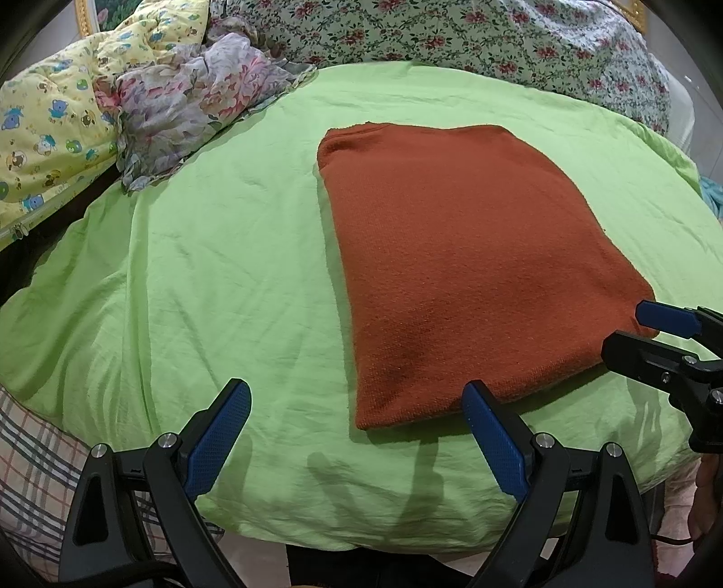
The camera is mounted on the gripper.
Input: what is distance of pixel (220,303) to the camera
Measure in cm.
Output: It's about 20.1 centimeters away.
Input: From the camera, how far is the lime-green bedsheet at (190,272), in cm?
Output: I'd say 22.1 centimeters.
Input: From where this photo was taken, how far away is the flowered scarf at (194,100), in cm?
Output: Somewhere near 32.0 centimeters.
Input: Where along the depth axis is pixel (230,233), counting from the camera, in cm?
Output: 25.0 centimeters, roughly.
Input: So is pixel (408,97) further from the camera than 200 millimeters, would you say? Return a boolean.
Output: true
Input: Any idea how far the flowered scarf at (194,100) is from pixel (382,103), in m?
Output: Best guess: 0.329 meters.
